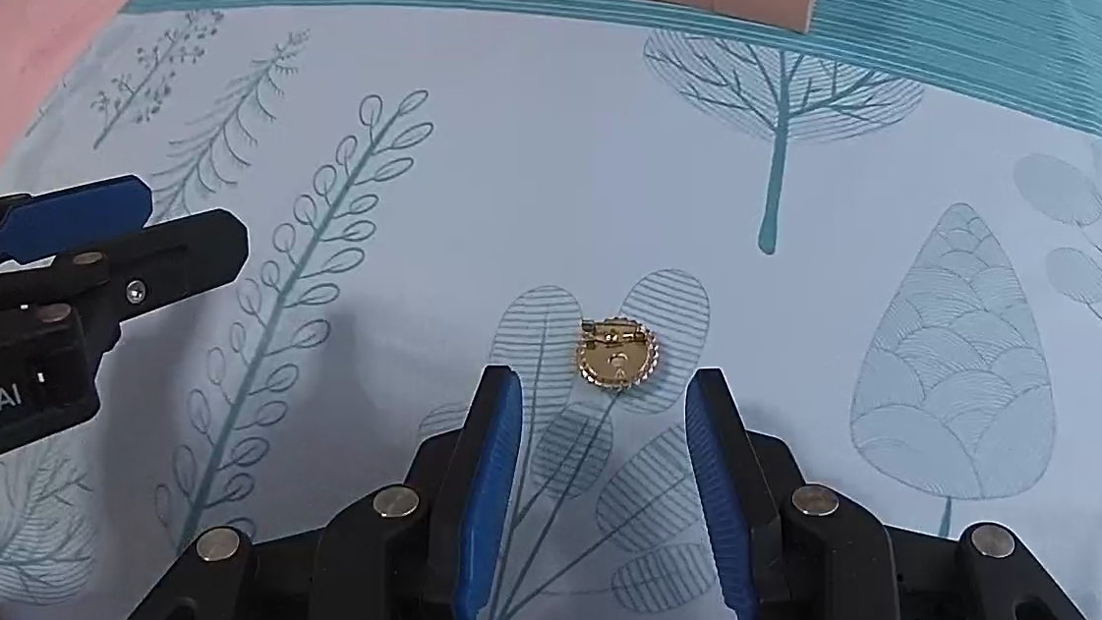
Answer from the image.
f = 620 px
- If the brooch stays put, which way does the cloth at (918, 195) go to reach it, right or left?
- left
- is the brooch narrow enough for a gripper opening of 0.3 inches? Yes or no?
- no
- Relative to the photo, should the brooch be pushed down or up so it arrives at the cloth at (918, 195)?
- up
